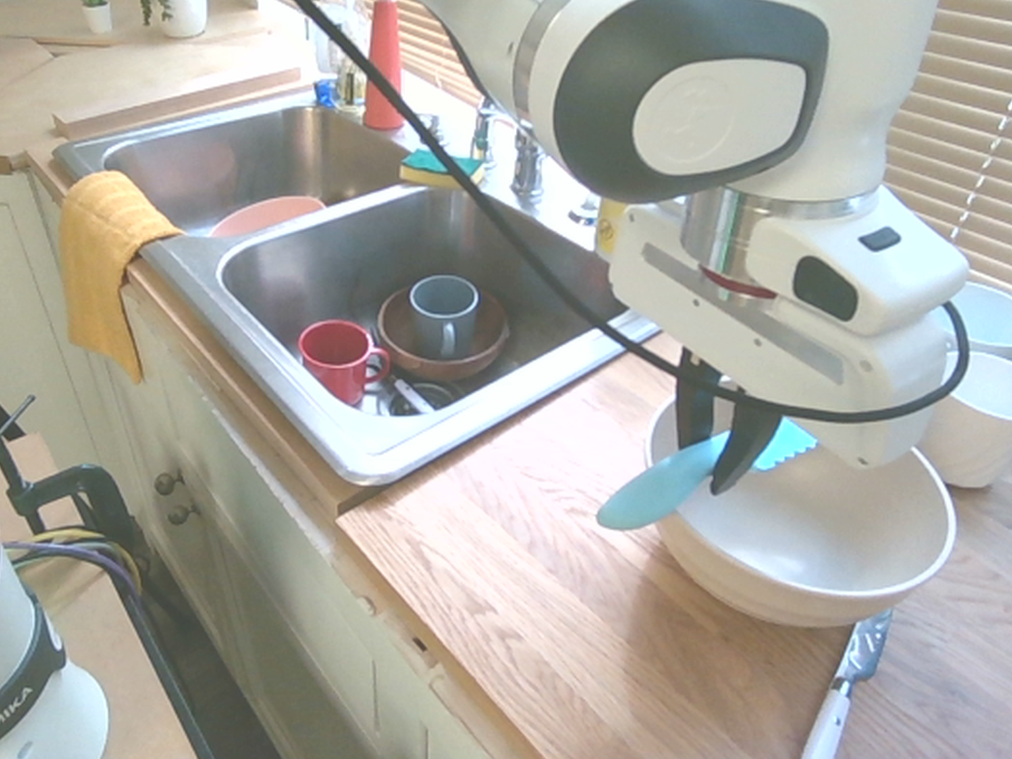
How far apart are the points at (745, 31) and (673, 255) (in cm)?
18.6
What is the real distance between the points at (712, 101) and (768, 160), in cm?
4.1
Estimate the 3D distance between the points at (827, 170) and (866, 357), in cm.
8.5
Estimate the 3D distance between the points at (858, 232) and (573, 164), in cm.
14.1
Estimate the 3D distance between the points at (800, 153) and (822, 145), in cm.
0.9
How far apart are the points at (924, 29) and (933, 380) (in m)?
0.151
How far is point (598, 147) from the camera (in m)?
0.293
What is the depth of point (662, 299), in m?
0.459
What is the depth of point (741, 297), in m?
0.405
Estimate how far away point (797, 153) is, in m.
0.311
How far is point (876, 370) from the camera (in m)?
0.334
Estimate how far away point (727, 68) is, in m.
0.275
